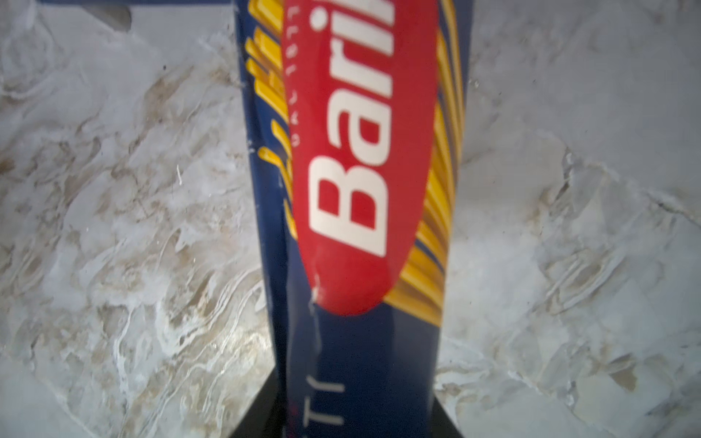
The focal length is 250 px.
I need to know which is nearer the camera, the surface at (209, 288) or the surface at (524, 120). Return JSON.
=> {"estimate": "surface at (524, 120)"}
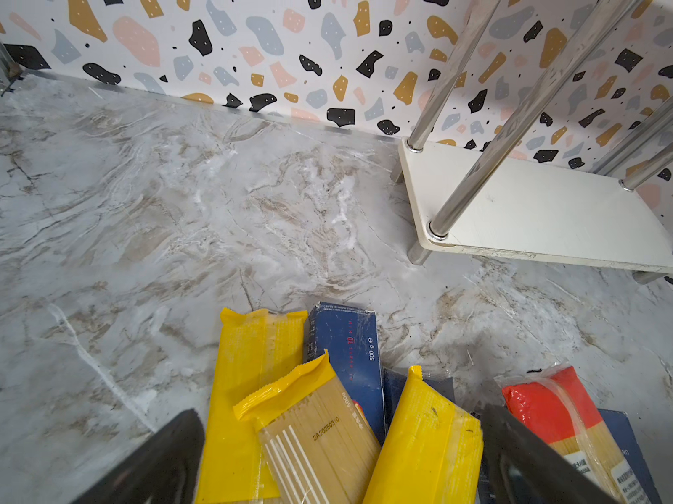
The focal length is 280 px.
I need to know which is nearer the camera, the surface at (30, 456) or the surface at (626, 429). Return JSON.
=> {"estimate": "surface at (30, 456)"}
